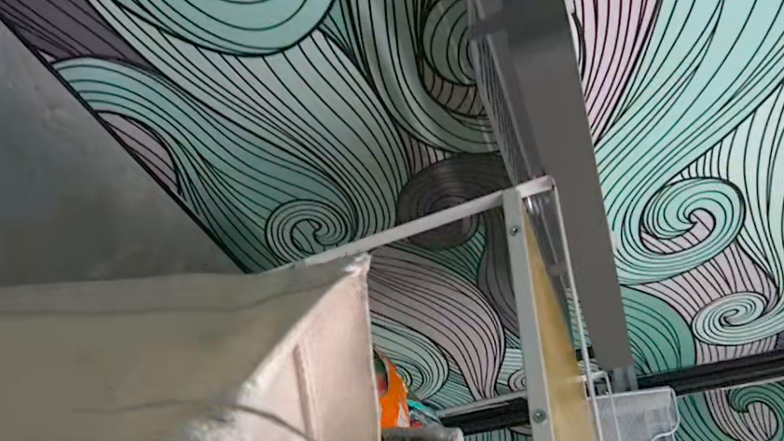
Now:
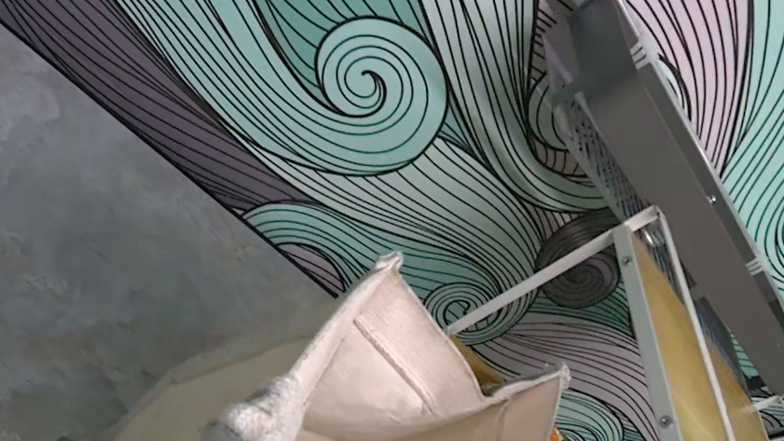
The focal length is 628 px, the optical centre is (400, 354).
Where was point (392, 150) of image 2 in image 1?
[260, 30]
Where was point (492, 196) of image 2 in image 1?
[367, 113]
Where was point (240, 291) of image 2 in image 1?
[44, 167]
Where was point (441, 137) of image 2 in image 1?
[321, 31]
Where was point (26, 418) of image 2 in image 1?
out of view
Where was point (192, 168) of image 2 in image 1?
out of view
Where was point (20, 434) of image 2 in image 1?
out of view
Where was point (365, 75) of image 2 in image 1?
out of view
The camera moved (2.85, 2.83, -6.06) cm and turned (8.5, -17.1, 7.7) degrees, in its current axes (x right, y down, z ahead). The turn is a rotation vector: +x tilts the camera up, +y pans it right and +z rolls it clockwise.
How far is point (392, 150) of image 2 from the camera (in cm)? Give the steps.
Match in image 1: (260, 30)
Lens distortion: small, but non-square pixels can throw off triangulation
Depth ≈ 63.3 cm
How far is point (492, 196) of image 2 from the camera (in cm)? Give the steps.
Match in image 1: (367, 113)
Lens distortion: small, but non-square pixels can throw off triangulation
Depth ≈ 67.0 cm
